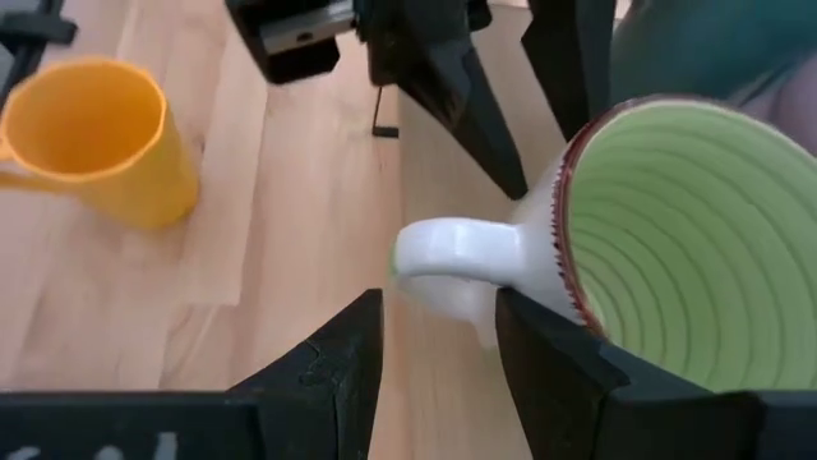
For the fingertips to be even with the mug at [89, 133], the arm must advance 196 millimetres.
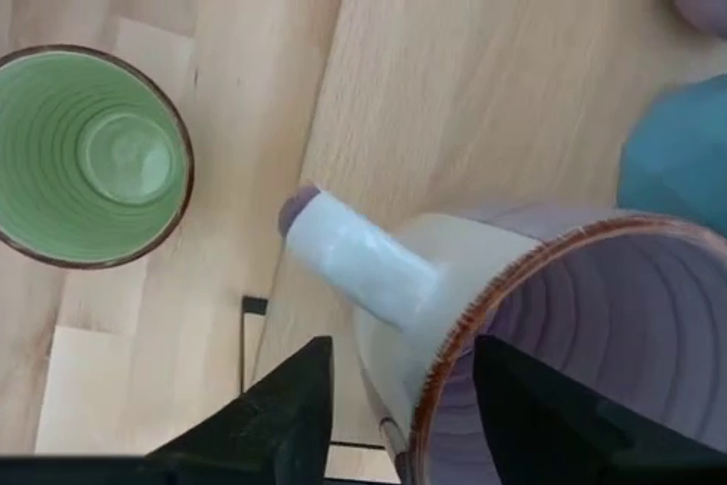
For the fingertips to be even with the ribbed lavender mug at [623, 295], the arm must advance 18 millimetres.
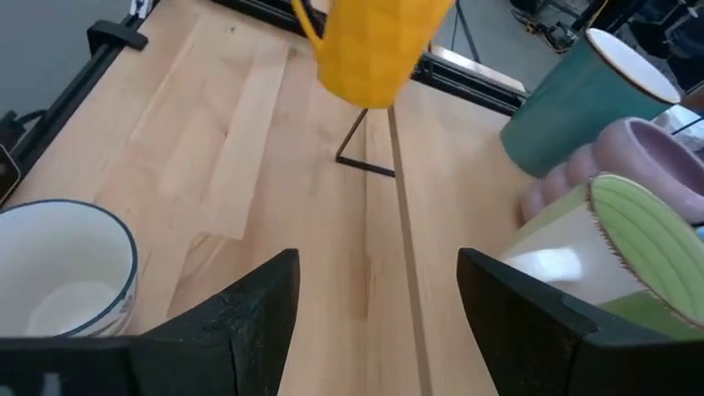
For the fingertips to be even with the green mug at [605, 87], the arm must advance 206 millimetres.
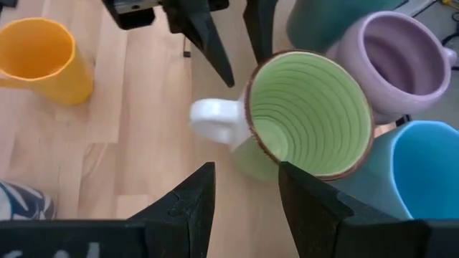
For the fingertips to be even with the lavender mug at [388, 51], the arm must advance 118 millimetres.
